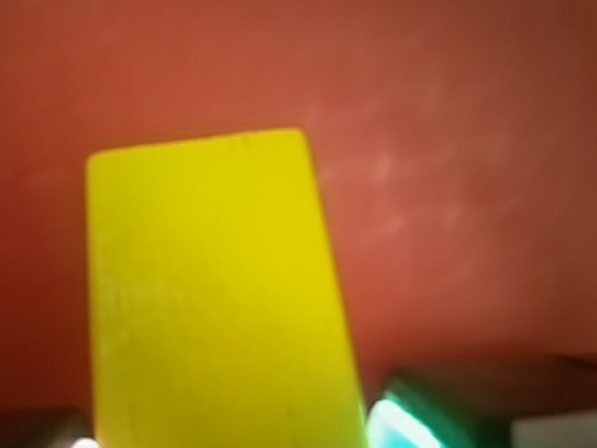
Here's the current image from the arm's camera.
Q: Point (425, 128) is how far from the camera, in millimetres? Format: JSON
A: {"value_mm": 81}
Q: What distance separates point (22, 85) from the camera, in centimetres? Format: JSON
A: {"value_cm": 7.3}
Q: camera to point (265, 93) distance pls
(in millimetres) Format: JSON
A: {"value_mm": 78}
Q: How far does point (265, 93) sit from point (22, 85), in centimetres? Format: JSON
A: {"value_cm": 4.1}
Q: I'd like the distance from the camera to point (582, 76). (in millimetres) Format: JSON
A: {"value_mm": 85}
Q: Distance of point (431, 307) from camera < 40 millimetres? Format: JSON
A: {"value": false}
